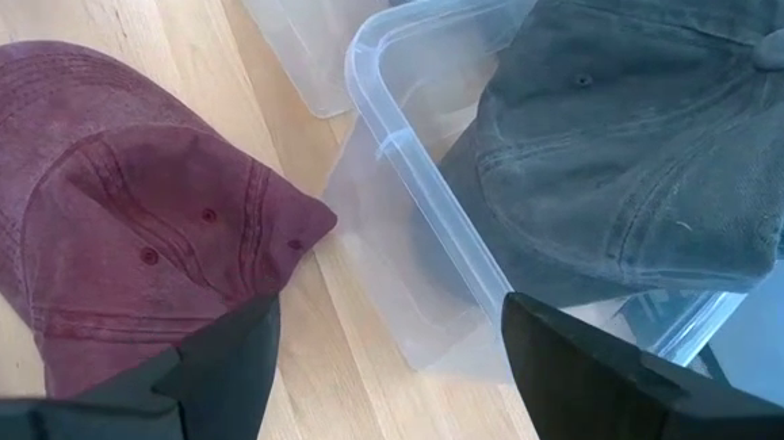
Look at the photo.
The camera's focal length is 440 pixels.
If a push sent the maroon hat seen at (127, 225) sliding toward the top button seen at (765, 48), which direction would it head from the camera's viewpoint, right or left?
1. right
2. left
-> 1. right
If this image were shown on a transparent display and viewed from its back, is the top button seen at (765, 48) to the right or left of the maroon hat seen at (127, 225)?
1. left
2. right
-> 1. left
